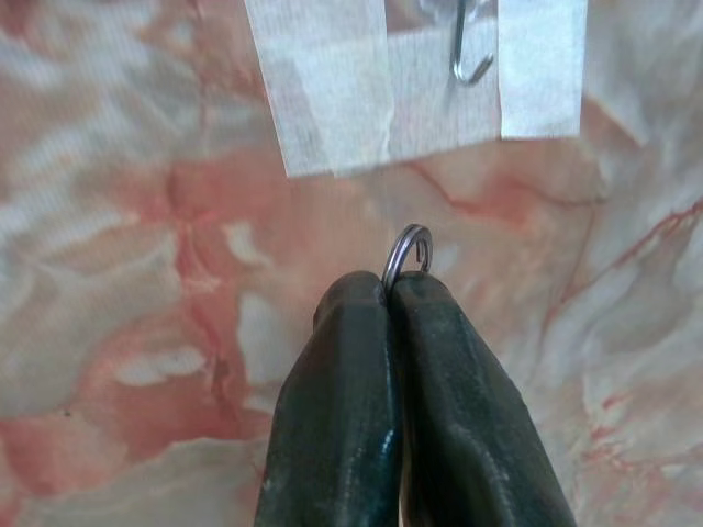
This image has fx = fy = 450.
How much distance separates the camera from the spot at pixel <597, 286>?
The distance between the lens and the spot at pixel <597, 286> is 7.4 inches.
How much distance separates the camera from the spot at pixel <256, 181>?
The distance between the lens and the spot at pixel <256, 181> is 4.7 inches.
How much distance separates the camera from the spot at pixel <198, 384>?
The distance between the lens and the spot at pixel <198, 384> is 5.4 inches.
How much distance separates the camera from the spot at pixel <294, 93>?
The distance between the lens and the spot at pixel <294, 93> is 4.5 inches.
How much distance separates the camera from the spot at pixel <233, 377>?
The distance between the lens and the spot at pixel <233, 377> is 5.6 inches.
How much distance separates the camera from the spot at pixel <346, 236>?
The distance between the lens and the spot at pixel <346, 236> is 5.3 inches.
